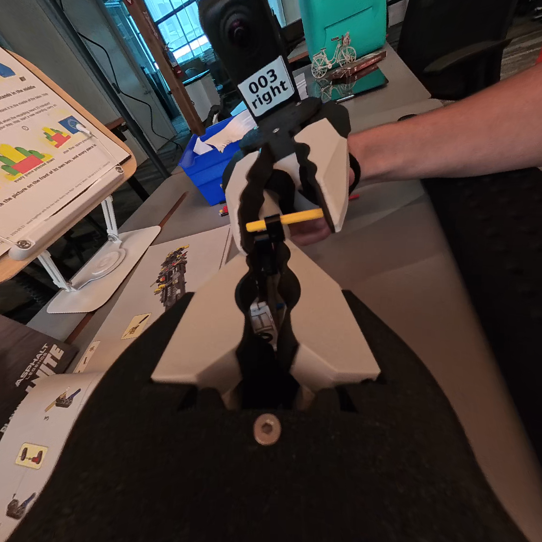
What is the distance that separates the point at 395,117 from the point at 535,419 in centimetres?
55.4

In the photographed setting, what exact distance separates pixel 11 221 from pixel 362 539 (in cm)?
44.5

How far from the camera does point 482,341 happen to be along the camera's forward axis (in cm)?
17.3

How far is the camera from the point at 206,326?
0.079m

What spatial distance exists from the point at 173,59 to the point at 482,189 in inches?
192.52

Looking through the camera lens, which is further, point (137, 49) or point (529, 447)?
point (137, 49)

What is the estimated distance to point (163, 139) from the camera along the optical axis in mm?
4988

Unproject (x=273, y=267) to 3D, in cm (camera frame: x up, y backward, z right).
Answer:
(0.2, -13.2, 0.2)

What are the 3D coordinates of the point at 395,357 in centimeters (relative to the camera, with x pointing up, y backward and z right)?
(-2.7, -6.9, 3.8)

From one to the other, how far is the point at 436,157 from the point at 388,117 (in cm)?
33.8

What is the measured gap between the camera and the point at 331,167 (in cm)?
11.3

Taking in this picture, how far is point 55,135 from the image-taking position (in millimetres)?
359

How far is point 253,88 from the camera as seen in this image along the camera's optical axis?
18.5cm

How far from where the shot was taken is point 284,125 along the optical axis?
0.576 ft

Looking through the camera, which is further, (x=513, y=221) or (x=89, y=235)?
(x=89, y=235)

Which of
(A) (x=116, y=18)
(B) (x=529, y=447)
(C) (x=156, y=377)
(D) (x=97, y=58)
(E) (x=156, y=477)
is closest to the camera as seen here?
(E) (x=156, y=477)

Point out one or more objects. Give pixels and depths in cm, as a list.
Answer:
- small black connector [272, 224]: 11.8 cm
- stand [85, 205]: 34.8 cm
- yellow axle [301, 218]: 11.3 cm
- blue bin [205, 173]: 43.9 cm

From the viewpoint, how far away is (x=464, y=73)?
0.732 meters
